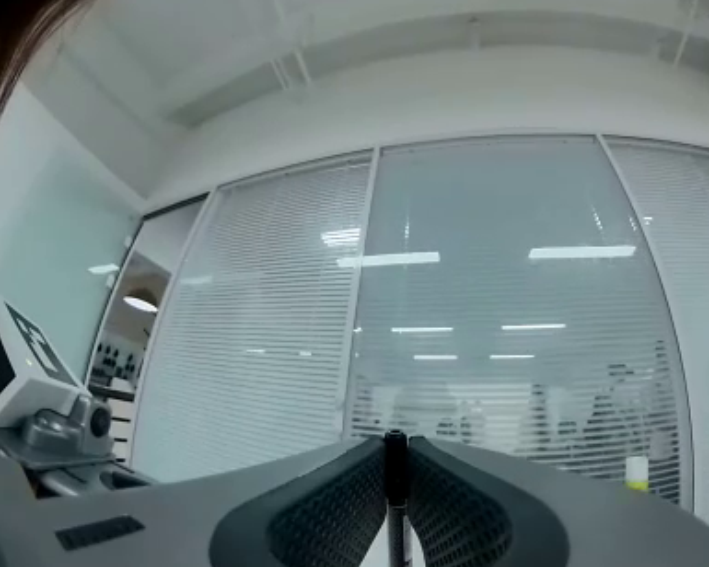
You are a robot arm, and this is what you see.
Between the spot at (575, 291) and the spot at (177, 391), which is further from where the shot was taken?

The spot at (177, 391).

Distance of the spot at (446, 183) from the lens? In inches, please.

~42.2 inches.

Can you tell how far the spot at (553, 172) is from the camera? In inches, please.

~36.0 inches.

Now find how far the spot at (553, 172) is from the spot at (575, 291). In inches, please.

~21.7 inches.

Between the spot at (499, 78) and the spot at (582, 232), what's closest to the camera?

The spot at (582, 232).

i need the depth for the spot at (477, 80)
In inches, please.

~52.4 inches.

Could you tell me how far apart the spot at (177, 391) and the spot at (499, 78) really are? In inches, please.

~90.9 inches.

